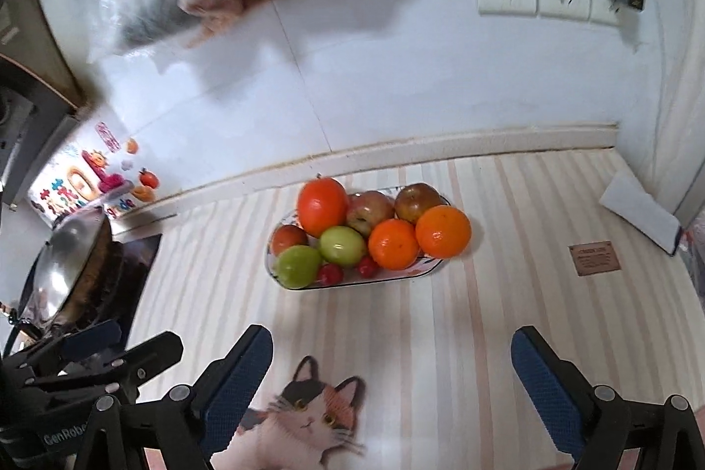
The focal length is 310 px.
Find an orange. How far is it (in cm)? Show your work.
Pixel: (443, 231)
Edges: (416, 236), (471, 228)
Size in the image = √((471 - 416)² + (236 - 228)²) = 56 px
Real size ≈ 6.5 cm
Distance = focal length × real size / size in the image = 310 × 6.5 / 56 = 36.0 cm
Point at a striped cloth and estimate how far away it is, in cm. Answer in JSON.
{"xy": [448, 409], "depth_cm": 29.1}
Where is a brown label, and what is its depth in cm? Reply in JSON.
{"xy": [594, 258], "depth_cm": 35.6}
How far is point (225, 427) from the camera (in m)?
0.07
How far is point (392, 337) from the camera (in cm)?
35.5
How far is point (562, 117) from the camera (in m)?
0.45
